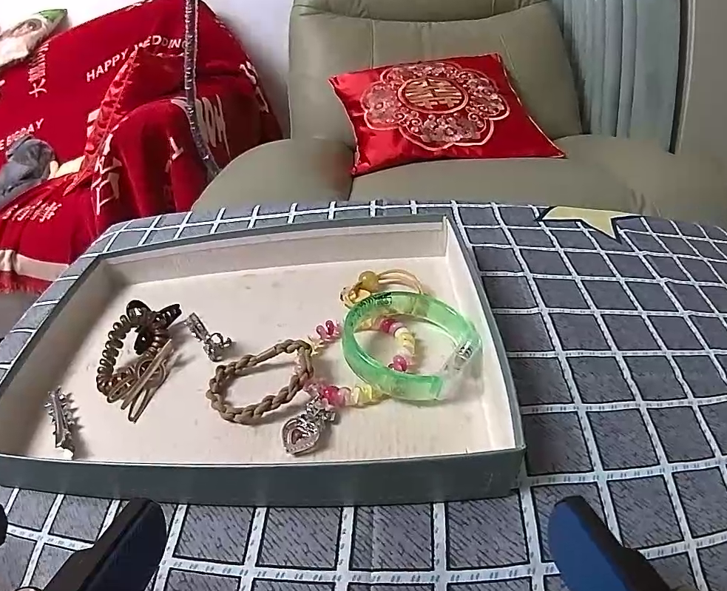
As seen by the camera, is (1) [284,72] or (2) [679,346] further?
(1) [284,72]

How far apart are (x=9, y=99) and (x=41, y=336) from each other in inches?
64.59

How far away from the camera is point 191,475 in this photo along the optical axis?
0.166 m

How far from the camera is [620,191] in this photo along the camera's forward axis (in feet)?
2.226

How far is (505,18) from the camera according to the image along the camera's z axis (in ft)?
3.446

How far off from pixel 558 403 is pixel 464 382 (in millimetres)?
52

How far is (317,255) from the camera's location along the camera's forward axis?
0.344 meters

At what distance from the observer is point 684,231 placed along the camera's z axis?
38.7 centimetres

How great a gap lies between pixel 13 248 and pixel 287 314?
1003 millimetres

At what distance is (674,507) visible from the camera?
15.8 centimetres

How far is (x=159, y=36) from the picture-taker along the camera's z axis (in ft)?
3.967

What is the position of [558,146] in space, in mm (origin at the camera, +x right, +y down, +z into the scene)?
(412, -333, 882)

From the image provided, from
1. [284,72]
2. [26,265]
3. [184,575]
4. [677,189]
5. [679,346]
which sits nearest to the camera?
[184,575]

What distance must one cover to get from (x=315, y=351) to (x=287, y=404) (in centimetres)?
4.1

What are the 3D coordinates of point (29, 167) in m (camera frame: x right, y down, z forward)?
(-1.073, -0.473, 1.156)

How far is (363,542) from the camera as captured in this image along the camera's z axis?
0.540 ft

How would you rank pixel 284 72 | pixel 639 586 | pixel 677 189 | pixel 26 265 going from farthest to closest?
1. pixel 284 72
2. pixel 26 265
3. pixel 677 189
4. pixel 639 586

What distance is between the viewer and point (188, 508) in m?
0.181

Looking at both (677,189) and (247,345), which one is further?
(677,189)

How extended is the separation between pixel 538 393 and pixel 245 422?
0.504ft

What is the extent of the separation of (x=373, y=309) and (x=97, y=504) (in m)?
0.186

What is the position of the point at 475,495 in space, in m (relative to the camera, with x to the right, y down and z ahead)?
(0.048, 0.082, 0.174)

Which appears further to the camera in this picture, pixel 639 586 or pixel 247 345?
pixel 247 345
